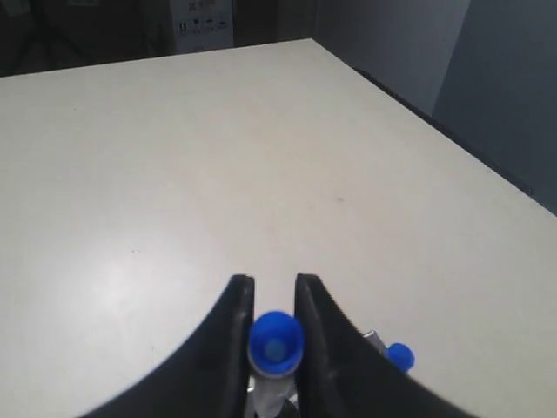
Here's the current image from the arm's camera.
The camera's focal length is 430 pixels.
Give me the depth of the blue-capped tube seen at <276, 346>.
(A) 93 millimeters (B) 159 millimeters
(A)
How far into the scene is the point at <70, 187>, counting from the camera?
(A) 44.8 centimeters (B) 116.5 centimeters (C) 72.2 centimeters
(A)
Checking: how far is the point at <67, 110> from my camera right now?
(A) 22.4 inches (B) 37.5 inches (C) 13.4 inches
(A)
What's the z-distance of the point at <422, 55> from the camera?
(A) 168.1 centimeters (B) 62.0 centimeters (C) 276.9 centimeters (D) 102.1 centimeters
(D)
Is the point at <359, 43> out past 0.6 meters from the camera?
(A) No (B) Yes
(B)
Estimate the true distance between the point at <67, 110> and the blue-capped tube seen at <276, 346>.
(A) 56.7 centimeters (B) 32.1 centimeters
(A)
